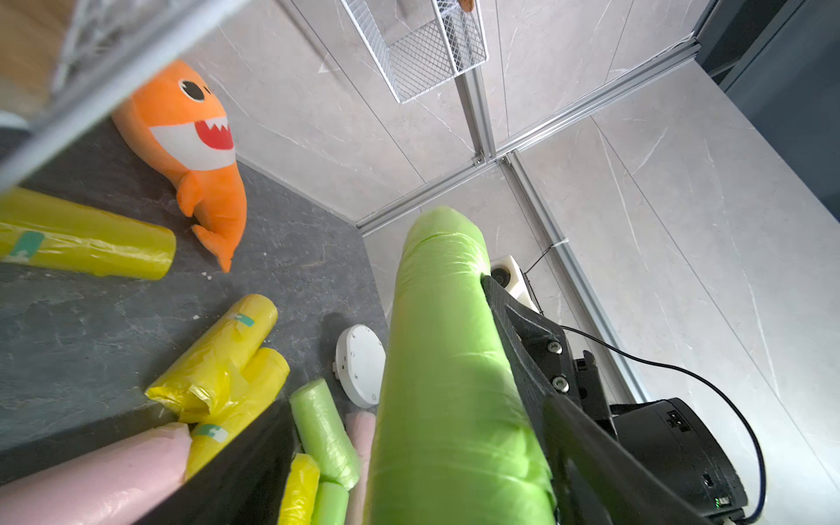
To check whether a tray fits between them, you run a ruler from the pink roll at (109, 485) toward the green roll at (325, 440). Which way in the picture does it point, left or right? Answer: right
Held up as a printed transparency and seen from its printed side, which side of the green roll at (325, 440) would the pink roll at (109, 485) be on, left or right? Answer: left
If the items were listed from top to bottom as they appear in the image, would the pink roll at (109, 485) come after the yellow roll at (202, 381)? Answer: yes
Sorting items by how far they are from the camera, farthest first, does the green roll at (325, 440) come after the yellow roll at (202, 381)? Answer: no
